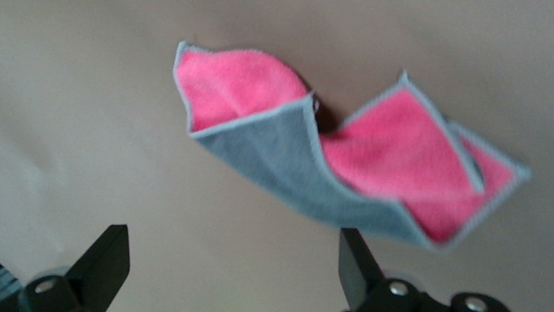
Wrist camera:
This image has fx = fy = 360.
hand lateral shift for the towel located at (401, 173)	right by 9.6 centimetres
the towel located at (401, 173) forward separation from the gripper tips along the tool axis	5.3 centimetres
